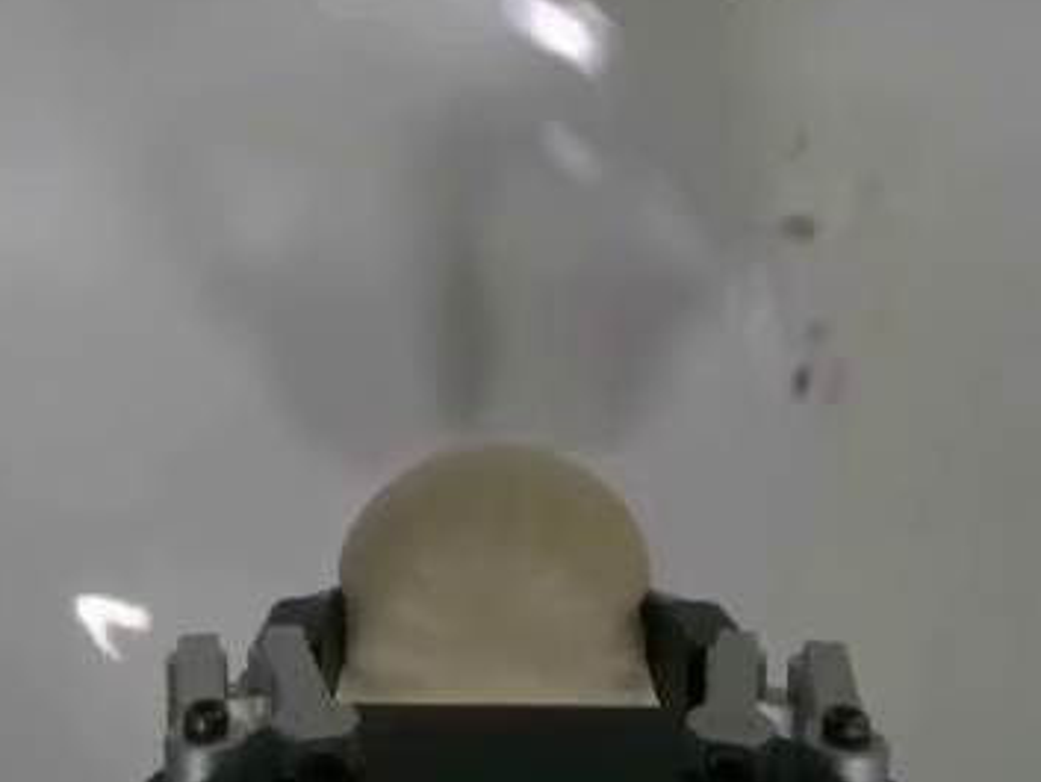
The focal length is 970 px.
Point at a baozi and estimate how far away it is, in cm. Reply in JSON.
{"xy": [493, 576], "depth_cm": 21.6}
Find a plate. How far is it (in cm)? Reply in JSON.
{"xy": [84, 284], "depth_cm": 30.1}
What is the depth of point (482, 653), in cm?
21.0
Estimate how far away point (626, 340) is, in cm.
32.7
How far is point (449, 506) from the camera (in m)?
0.224
